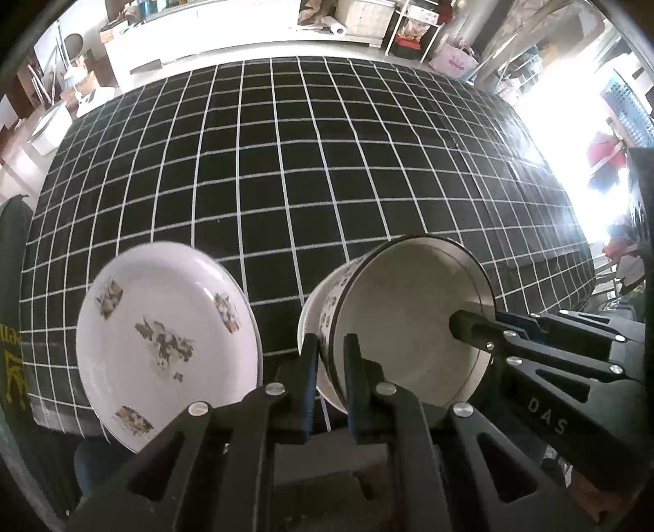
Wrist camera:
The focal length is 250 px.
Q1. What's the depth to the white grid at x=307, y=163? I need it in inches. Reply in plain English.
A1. It's about 10.8 in away.

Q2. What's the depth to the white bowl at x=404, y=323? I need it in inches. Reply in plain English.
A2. It's about 5.7 in away.

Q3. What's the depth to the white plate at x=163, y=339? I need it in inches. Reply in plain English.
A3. It's about 7.4 in away.

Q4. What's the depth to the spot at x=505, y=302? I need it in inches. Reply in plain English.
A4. It's about 10.9 in away.

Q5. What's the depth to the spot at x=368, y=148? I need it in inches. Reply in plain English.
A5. It's about 11.7 in away.

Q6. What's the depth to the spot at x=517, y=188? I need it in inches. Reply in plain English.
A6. It's about 14.0 in away.

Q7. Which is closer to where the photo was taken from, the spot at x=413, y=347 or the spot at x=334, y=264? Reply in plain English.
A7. Going with the spot at x=413, y=347.

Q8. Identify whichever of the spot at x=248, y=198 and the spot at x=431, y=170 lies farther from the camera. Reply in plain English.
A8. The spot at x=431, y=170 is further.

